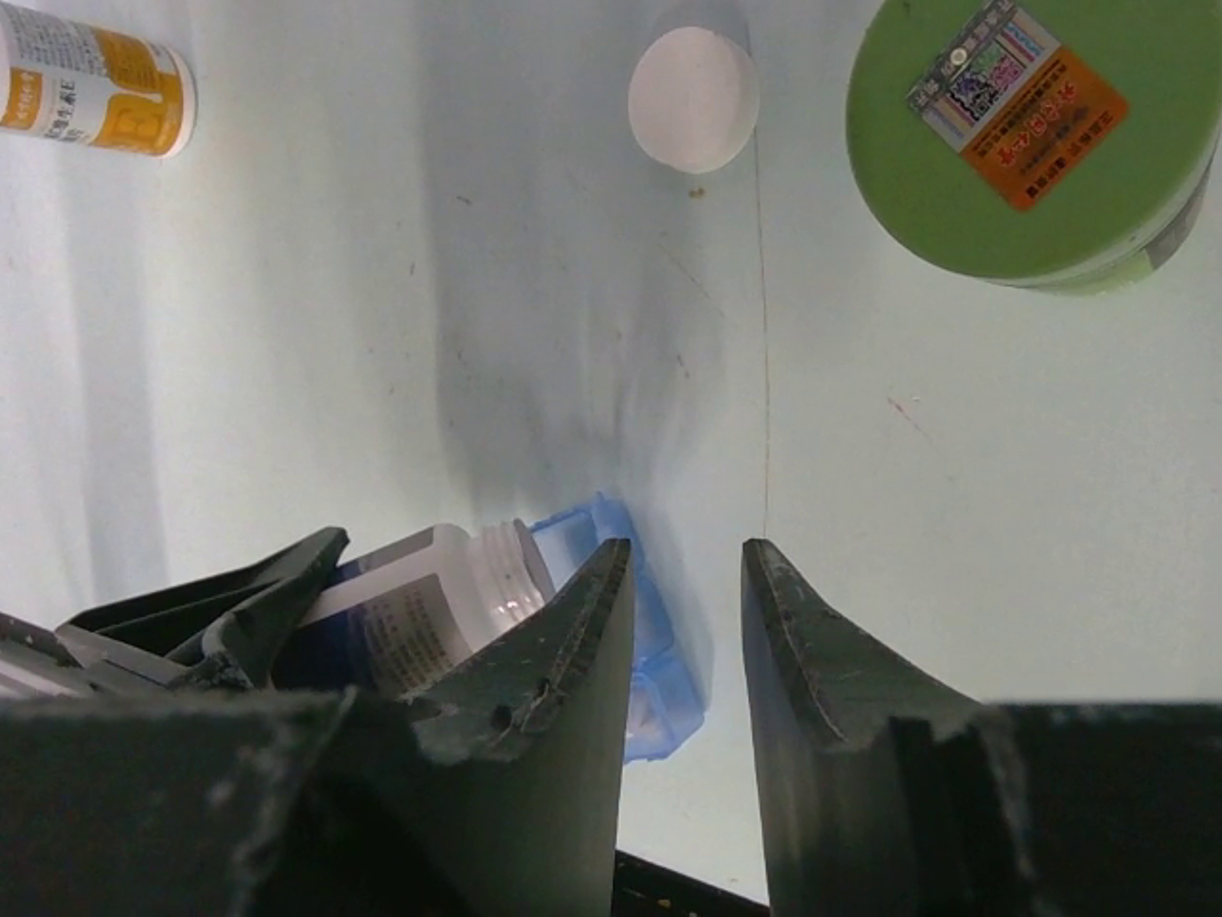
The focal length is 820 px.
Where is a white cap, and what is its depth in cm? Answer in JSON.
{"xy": [692, 90], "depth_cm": 24.8}
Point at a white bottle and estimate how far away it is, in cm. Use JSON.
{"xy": [50, 77], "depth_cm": 32.4}
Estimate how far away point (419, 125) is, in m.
0.31
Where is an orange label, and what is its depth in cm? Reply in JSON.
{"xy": [1062, 113], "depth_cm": 10.7}
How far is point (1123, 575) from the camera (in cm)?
20.8
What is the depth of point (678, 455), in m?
0.27
